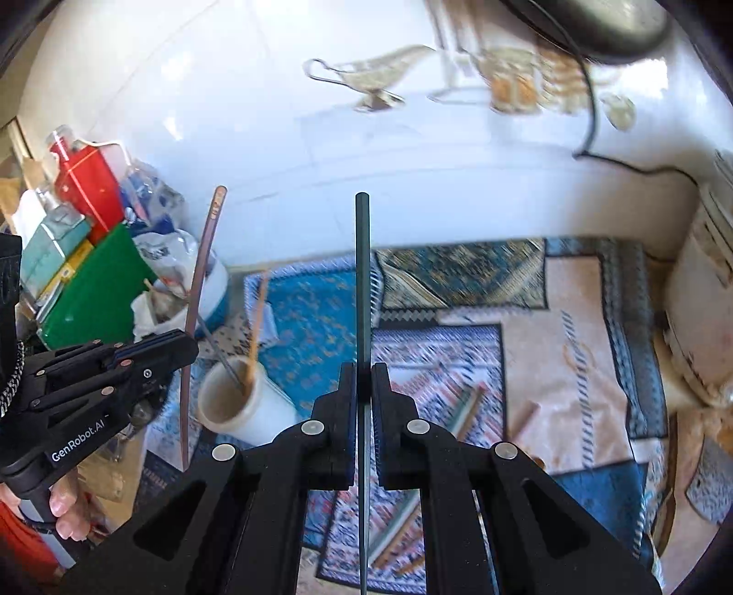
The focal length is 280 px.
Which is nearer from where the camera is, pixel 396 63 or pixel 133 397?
pixel 133 397

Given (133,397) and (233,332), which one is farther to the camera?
(233,332)

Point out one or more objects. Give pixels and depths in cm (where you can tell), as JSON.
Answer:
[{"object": "patterned blue cloth", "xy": [312, 321], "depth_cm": 42.3}, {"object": "white wall", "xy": [321, 160], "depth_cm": 31.2}, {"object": "green board", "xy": [92, 298]}]

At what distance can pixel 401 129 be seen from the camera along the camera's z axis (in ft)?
0.857

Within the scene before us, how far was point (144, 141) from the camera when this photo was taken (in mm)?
304

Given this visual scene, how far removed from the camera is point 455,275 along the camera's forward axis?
0.384m

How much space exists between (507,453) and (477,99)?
0.979 feet

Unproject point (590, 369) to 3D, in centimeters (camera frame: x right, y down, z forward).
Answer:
(27.8, 8.0, 24.6)

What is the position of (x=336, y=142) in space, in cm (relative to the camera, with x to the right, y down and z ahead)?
(-2.5, -18.5, 28.9)

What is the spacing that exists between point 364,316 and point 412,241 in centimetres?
27.8

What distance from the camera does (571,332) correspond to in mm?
286

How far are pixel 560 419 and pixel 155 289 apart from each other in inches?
25.93

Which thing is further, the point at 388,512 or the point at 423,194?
the point at 423,194

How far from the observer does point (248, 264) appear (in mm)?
495

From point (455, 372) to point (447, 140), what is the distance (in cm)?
26.1

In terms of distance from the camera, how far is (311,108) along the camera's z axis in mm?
258

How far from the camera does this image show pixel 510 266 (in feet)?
1.131

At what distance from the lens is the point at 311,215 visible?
15.05 inches
